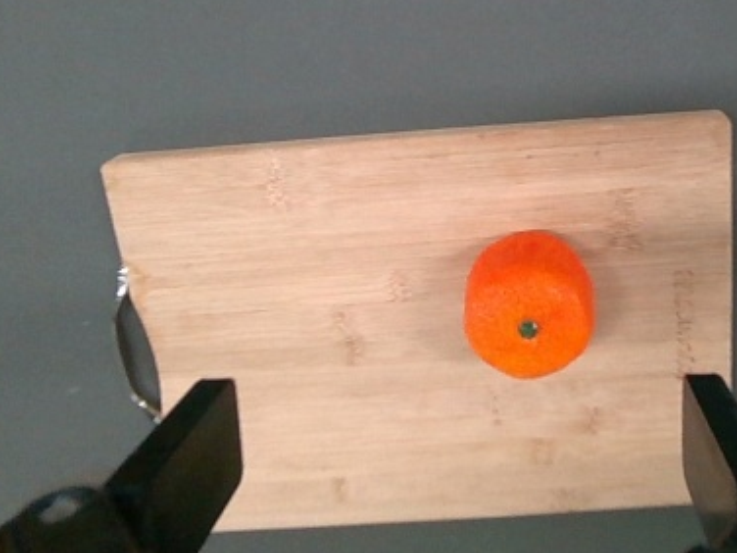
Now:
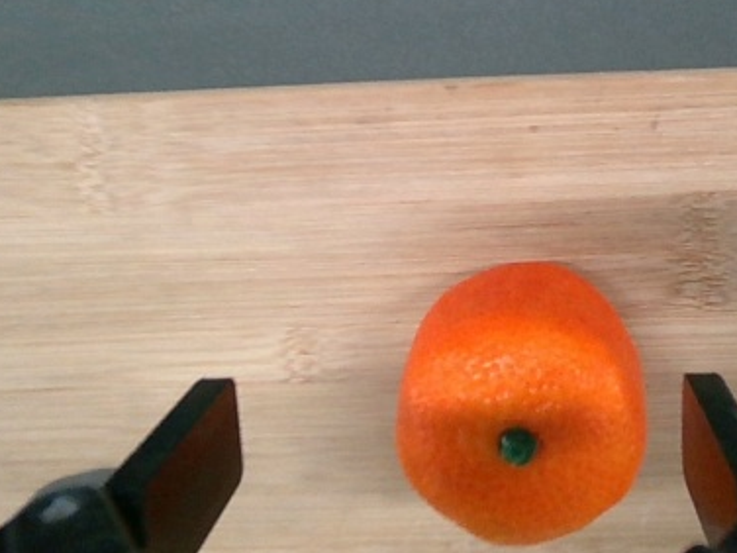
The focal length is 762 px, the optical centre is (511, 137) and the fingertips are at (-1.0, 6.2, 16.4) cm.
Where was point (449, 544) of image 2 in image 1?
[489, 386]
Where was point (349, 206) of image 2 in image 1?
[425, 203]
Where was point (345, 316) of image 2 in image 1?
[425, 264]
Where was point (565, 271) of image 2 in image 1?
[549, 236]
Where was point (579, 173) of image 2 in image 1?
[555, 180]
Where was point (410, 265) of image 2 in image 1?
[461, 234]
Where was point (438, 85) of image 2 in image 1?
[473, 134]
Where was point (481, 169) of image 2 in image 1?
[499, 180]
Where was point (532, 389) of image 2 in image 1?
[534, 302]
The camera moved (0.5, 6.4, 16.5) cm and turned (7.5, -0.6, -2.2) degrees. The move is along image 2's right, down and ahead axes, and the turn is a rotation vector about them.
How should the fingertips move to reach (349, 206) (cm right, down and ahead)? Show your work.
In image 1: (425, 203)
Lens distortion: small
Corrected for the turn = (425, 203) rotated by (-7.5, 0.6, 2.2) degrees = (427, 302)
Disparity in y = 302 - 206 = 96 px
Pixels from centre = 302 - 137 = 165 px
Depth = (focal length * move down - pixels from centre * move ahead) / disparity = (762 * 6.4 - 165 * 16.5) / 96 = (4876.8 - 2722.5) / 96 = 2154.3 / 96 = 22.4 cm
Right of the camera = (x - centre x) * depth / focal length = (349 - 511) * 22.4 / 762 = -4.8 cm
Down from the camera = (y - centre y) * depth / focal length = (206 - 137) * 22.4 / 762 = 2.0 cm
Offset = (right, down, depth) - fingertips = (-4.8, 2.0, 22.4) - (-1.0, 6.2, 16.4) = (-3.8, -4.2, 6.0) cm
Between the fingers? no
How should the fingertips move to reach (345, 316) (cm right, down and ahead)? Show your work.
In image 1: (425, 264)
Lens distortion: small
Corrected for the turn = (425, 264) rotated by (-7.5, 0.6, 2.2) degrees = (424, 366)
Disparity in x = 424 - 345 = 79 px
Pixels from centre = 424 - 511 = -87 px
Depth = (focal length * move right - pixels from centre * move ahead) / disparity = (762 * 0.5 - (-87) * 16.5) / 79 = (381 - (-1435.5)) / 79 = 1816.5 / 79 = 23.0 cm
Right of the camera = (x - centre x) * depth / focal length = (345 - 511) * 23.0 / 762 = -5.0 cm
Down from the camera = (y - centre y) * depth / focal length = (316 - 137) * 23.0 / 762 = 5.4 cm
Offset = (right, down, depth) - fingertips = (-5.0, 5.4, 23.0) - (-1.0, 6.2, 16.4) = (-4.0, -0.8, 6.6) cm
Between the fingers? no
